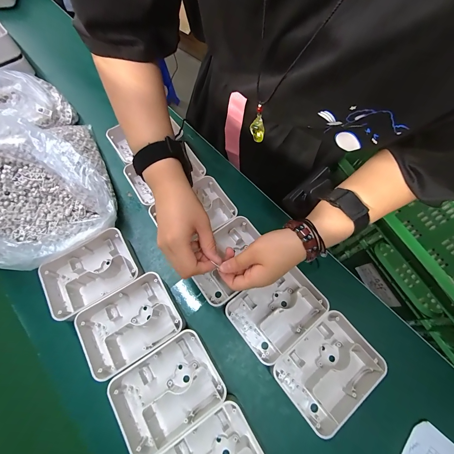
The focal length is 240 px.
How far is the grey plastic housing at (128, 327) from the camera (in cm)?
35.2
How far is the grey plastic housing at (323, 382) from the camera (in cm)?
33.3
